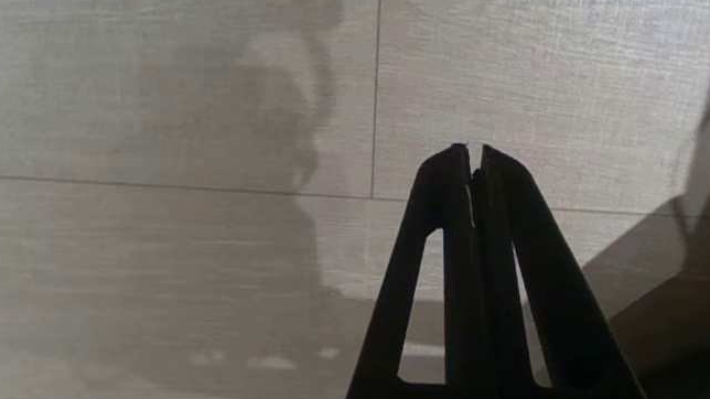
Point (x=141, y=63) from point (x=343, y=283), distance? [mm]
209
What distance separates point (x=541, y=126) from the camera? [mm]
476
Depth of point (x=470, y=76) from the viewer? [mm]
468
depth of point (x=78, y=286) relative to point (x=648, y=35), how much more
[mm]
115
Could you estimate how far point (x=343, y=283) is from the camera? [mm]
538
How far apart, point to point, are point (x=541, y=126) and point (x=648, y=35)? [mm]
89
